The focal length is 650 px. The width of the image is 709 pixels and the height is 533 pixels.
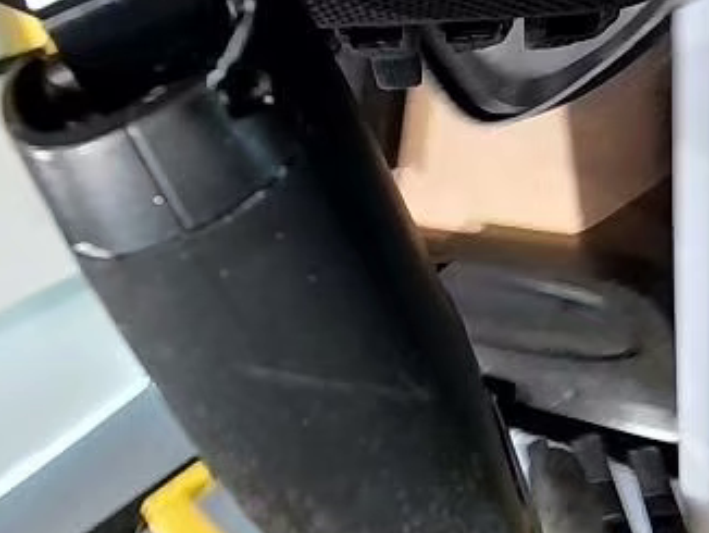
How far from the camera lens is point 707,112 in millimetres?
190

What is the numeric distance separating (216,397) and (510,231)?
1.081 feet

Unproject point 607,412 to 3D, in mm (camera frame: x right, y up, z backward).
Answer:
(146, -83, -380)

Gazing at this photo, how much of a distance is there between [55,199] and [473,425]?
5.8 centimetres

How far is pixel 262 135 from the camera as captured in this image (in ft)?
0.206

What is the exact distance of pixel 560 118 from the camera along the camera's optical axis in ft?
1.043

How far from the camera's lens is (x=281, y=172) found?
6.5cm

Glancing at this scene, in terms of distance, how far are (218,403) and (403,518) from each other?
31 mm

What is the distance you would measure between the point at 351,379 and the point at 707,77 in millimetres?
165

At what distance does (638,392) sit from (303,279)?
13.31 inches

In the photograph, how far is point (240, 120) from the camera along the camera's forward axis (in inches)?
2.42

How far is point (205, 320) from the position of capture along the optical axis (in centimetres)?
7.0

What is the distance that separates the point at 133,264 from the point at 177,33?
0.90 inches

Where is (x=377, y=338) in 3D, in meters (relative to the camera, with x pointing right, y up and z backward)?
(0.003, -0.008, -0.076)

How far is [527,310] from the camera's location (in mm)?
389

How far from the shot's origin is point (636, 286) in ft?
1.083

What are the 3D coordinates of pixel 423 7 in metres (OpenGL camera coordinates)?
(0.008, 0.030, -0.074)

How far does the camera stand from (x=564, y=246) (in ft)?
1.196
